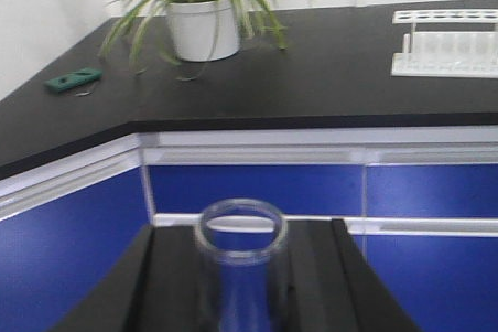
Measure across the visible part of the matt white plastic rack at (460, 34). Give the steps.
Real span ≈ 12.4 cm
Endpoints: (459, 76), (461, 9)
Span in the image = √((461 - 459)² + (76 - 9)²) = 67 px
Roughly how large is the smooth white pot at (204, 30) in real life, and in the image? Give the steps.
Real span ≈ 14.0 cm
Endpoints: (171, 33), (237, 28)
Span in the image = √((237 - 171)² + (33 - 28)²) = 66 px
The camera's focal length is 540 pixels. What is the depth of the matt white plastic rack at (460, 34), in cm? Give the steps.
Distance = focal length × real span / span in the image = 540 × 12.4 / 67 = 99.9 cm
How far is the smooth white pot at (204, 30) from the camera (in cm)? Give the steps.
Distance = focal length × real span / span in the image = 540 × 14.0 / 66 = 114.5 cm
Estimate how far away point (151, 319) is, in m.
0.086
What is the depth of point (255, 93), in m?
0.979
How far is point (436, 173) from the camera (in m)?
0.916
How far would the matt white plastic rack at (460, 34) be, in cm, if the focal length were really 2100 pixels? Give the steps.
Distance = focal length × real span / span in the image = 2100 × 12.4 / 67 = 388.7 cm
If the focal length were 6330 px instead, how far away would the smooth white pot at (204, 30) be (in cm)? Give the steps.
Distance = focal length × real span / span in the image = 6330 × 14.0 / 66 = 1342.7 cm
